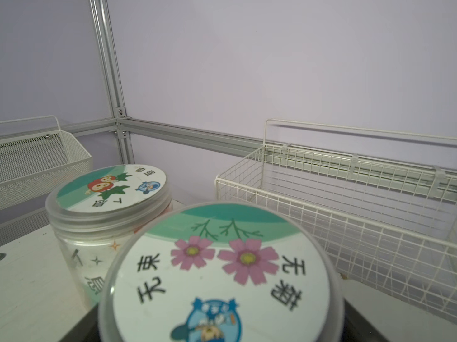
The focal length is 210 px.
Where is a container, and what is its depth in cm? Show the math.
Location: (221, 287)
Edges: (105, 283), (338, 283)
Size in the image = 338 − 105 = 233 px
True size ≈ 7.6 cm
Depth = focal length × true size ÷ size in the image = 210 × 7.6 ÷ 233 = 6.8 cm
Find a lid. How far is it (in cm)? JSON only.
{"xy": [117, 196], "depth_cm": 14.2}
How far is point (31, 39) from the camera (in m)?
0.47
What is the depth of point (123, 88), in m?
0.61
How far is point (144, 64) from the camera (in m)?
0.53
